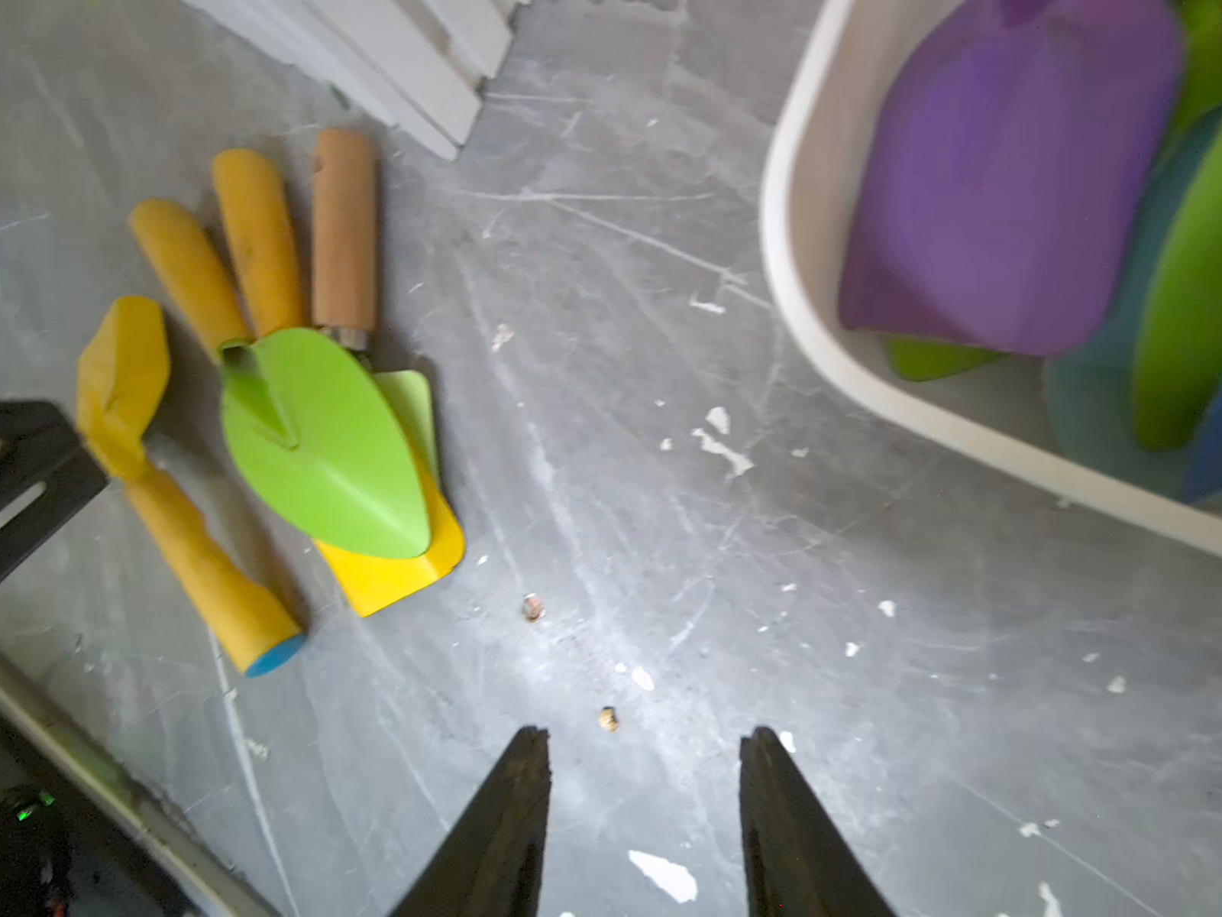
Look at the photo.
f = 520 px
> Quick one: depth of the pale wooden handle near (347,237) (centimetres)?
It's roughly 21.3cm from the lens.
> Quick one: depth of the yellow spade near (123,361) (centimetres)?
It's roughly 24.8cm from the lens.
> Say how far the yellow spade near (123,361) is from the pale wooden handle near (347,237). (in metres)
0.138m
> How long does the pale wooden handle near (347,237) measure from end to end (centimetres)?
around 7.8cm
